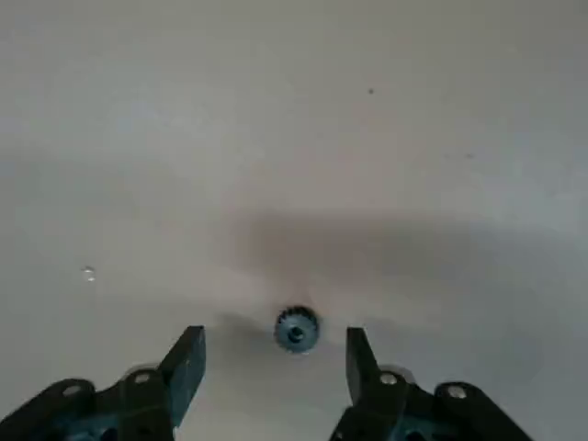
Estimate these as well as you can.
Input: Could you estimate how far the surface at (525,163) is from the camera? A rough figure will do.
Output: 17 centimetres
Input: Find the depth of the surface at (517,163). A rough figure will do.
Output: 17 centimetres
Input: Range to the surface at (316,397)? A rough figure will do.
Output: 18 centimetres
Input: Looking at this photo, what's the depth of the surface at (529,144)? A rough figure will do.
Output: 17 centimetres
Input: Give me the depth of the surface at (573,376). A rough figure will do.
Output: 18 centimetres
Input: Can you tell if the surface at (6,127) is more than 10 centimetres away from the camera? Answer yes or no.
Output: yes
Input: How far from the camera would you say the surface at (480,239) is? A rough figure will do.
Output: 17 centimetres
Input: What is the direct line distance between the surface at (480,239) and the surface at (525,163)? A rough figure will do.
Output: 4 centimetres
